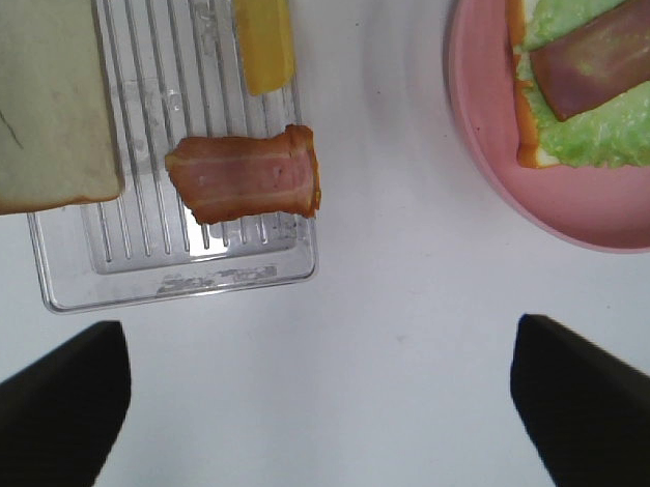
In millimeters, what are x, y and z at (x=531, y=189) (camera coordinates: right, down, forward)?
(122, -32, 305)

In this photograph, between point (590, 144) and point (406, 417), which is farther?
point (406, 417)

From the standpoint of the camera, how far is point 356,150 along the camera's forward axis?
0.30 metres

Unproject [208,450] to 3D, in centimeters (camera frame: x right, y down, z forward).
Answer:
(-7.0, 12.5, 31.8)

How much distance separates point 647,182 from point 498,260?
0.329 ft

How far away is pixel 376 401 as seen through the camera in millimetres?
325

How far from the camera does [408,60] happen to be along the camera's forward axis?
29.4 centimetres

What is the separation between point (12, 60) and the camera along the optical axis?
19.8cm

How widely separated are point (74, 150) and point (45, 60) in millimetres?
41

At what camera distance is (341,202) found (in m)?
0.30

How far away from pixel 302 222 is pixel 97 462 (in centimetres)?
20.6

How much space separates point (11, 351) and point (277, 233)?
0.16 meters

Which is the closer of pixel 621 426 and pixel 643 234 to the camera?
pixel 621 426

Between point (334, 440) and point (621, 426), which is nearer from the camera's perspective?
point (621, 426)

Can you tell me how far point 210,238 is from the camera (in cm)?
29.8

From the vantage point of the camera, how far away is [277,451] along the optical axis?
323 millimetres

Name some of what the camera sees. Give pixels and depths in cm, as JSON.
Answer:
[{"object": "loose bacon strip", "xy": [245, 178], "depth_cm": 28.8}]

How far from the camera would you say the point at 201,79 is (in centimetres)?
28.3
